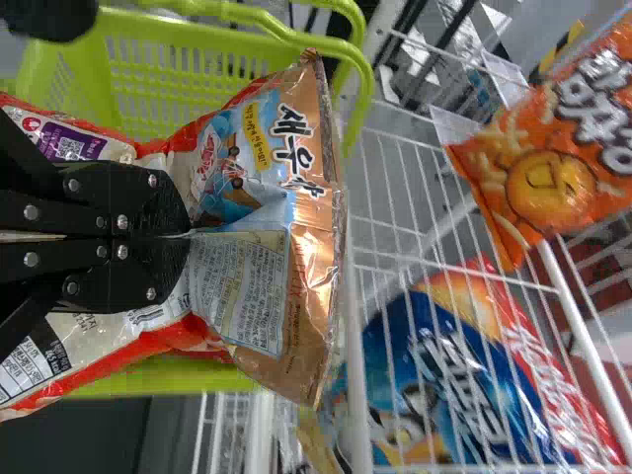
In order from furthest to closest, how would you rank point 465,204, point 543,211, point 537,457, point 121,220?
point 465,204, point 543,211, point 537,457, point 121,220

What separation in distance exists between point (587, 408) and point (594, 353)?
5.2 cm

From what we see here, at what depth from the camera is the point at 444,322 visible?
360mm

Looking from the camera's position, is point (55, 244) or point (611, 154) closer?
point (55, 244)

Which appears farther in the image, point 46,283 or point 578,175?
point 578,175

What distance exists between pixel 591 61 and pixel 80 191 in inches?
16.43

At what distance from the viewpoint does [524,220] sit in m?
0.376

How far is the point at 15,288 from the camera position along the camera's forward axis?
9.9cm

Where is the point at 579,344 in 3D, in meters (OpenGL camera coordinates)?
(0.248, -0.105, -0.370)

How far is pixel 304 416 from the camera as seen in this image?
465 millimetres

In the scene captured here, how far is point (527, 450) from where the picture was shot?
0.316 m

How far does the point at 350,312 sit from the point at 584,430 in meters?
0.233

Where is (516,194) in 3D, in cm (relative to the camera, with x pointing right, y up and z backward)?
(19.1, 4.0, -37.7)

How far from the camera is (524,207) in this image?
374 mm

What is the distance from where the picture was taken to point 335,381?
1.476 feet

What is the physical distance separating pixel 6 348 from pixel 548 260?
45.5cm

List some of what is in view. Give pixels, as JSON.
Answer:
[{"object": "green basket", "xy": [203, 33]}, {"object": "red-and-brown snack bag", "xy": [248, 163]}]

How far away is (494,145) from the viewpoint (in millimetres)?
394
